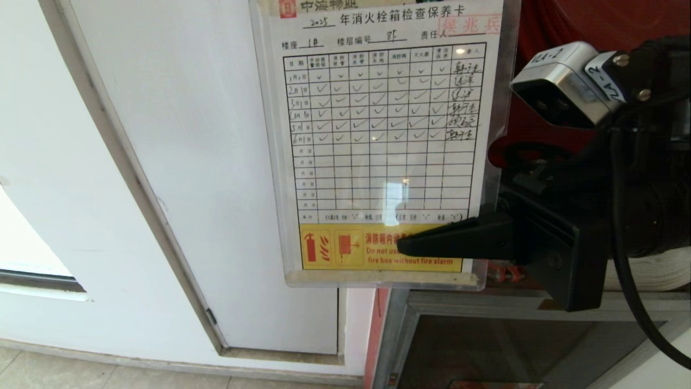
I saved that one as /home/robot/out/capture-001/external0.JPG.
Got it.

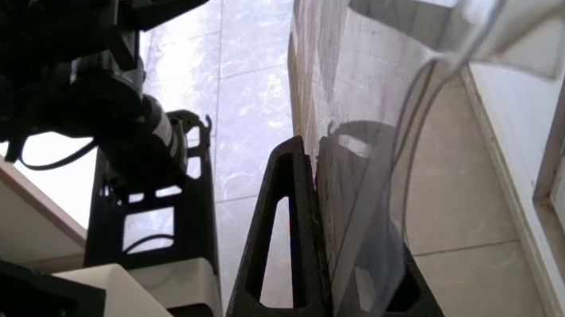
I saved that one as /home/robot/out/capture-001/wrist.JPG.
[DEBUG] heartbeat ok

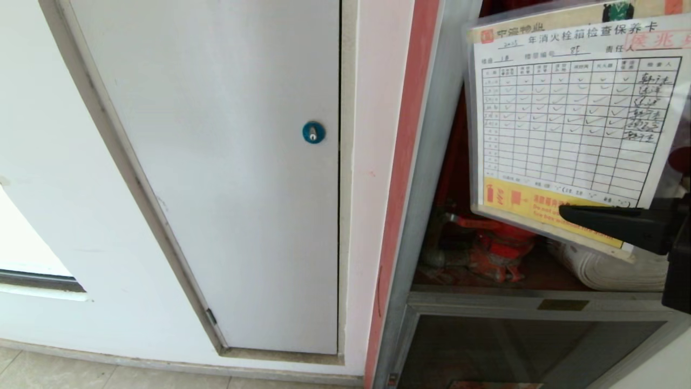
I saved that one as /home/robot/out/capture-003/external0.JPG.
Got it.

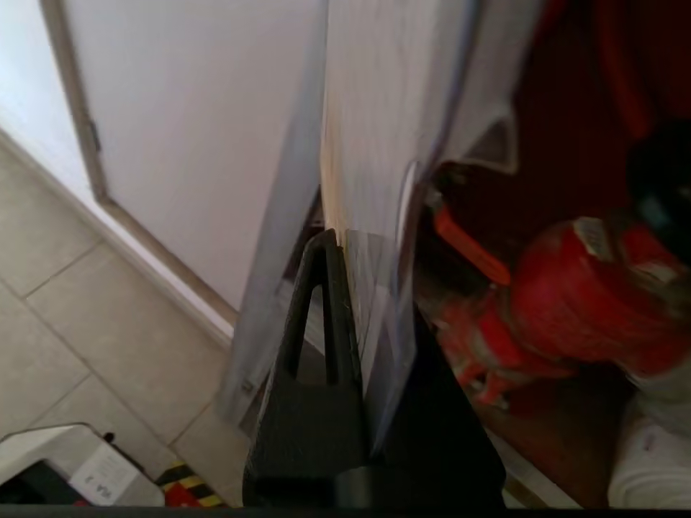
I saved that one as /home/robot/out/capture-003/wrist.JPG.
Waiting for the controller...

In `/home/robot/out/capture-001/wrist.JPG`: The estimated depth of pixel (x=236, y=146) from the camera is 180 centimetres.
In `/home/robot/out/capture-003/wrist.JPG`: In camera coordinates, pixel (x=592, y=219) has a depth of 33 centimetres.
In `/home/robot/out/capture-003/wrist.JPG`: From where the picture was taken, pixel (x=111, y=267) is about 137 centimetres away.
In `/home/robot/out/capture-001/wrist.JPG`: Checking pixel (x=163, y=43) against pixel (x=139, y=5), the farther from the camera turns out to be pixel (x=163, y=43).
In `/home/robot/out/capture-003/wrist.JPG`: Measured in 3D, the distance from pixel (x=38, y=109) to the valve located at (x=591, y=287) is 126 centimetres.
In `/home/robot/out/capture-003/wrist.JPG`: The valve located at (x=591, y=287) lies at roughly 31 centimetres from the camera.
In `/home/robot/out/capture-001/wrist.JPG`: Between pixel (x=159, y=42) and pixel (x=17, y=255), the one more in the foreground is pixel (x=17, y=255).
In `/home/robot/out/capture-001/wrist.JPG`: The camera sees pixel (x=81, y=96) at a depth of 51 centimetres.
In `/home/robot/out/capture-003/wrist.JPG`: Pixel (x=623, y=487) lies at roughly 40 centimetres from the camera.
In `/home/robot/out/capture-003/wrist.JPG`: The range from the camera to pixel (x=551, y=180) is 41 centimetres.
